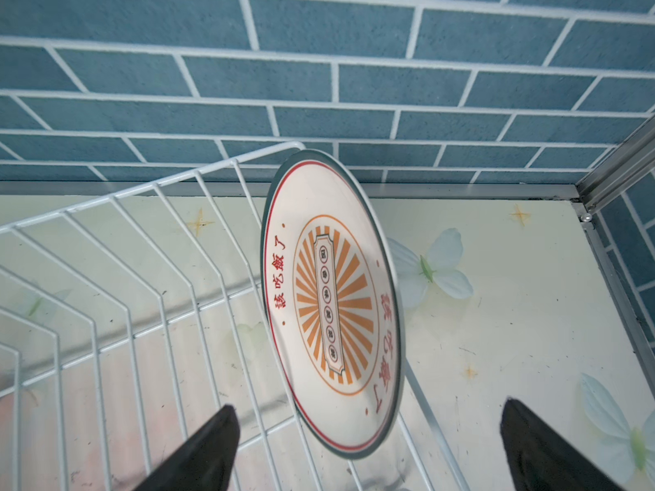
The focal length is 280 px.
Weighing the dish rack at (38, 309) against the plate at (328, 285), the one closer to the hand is the plate.
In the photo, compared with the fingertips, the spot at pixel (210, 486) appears lower.
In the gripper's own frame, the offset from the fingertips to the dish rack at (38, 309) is 29.9 cm to the left, 6.5 cm down and 14.9 cm forward.
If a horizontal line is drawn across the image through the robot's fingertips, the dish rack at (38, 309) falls above it.
